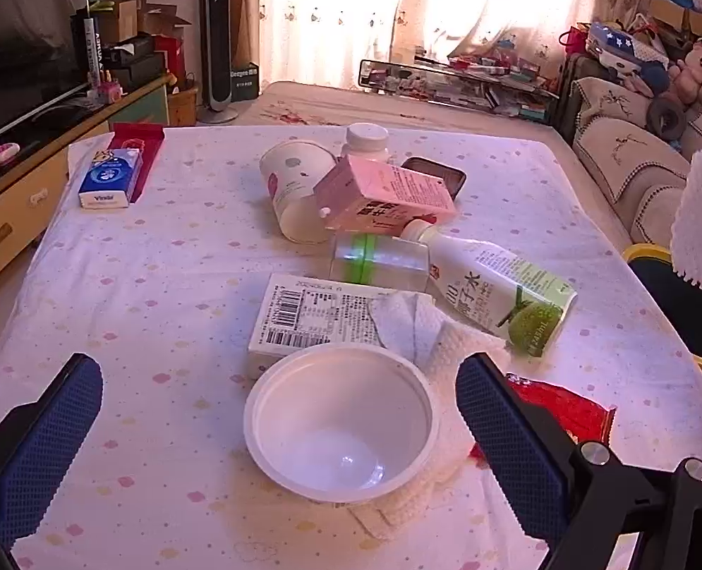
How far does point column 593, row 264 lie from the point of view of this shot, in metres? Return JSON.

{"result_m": 0.415}

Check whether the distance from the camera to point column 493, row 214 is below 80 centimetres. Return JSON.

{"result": true}

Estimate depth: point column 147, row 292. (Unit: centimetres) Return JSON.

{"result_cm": 31.3}

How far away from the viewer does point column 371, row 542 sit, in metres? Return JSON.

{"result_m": 0.205}

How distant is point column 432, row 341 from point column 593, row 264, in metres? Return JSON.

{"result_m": 0.262}

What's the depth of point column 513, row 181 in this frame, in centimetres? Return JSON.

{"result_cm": 51.4}

